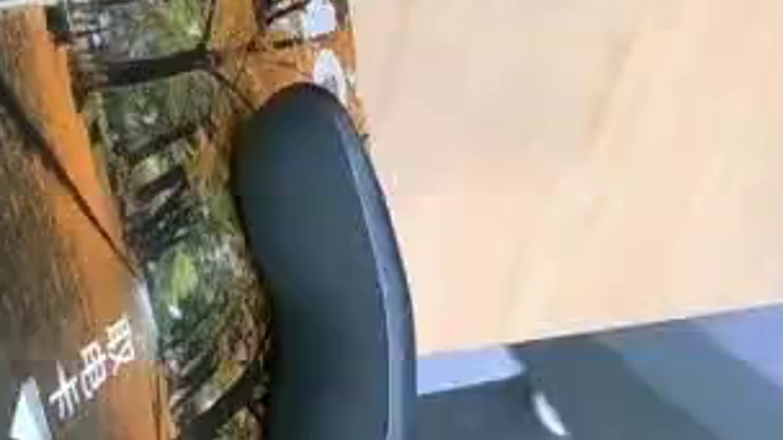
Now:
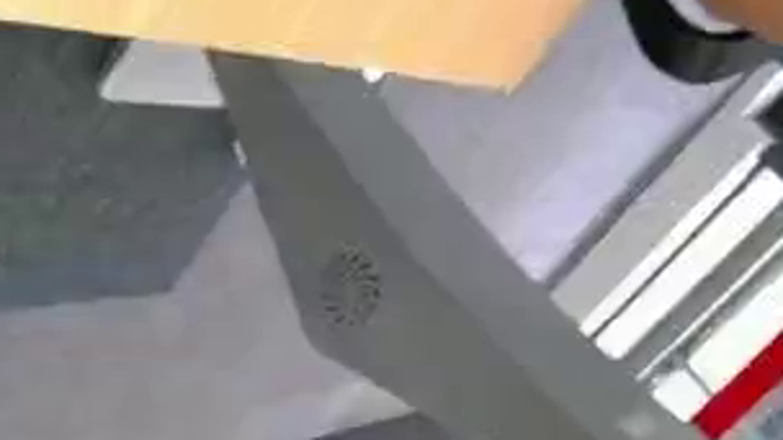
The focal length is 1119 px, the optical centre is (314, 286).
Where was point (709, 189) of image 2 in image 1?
out of view
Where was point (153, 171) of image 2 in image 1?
out of view
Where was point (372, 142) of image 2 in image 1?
[698, 375]
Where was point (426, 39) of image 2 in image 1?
out of view
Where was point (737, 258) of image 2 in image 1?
out of view
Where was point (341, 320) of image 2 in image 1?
out of view
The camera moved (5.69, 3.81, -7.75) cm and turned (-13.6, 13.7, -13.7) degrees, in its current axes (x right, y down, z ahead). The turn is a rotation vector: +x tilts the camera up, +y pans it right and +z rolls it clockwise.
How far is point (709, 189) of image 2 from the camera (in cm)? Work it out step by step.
Match in image 1: out of view, so can't triangulate
Estimated depth: about 301.6 cm
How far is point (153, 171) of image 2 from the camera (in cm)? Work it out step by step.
Match in image 1: out of view, so can't triangulate
Estimated depth: about 193.8 cm
